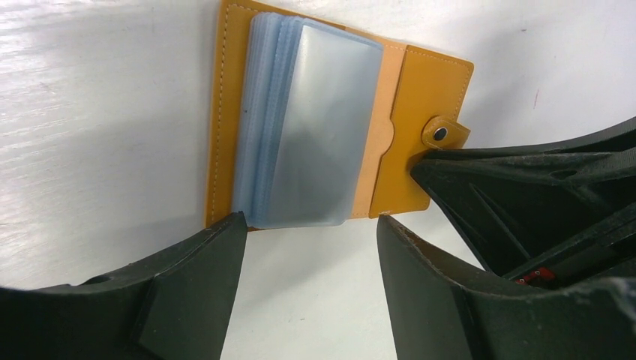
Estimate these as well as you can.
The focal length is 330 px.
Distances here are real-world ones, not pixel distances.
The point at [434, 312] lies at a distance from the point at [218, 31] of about 12.6 cm.
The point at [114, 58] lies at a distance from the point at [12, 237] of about 7.5 cm.
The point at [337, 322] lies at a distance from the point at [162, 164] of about 16.6 cm.
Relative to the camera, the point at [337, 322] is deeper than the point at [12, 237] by 11.7 cm.
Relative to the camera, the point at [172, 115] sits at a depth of 13.2 cm.
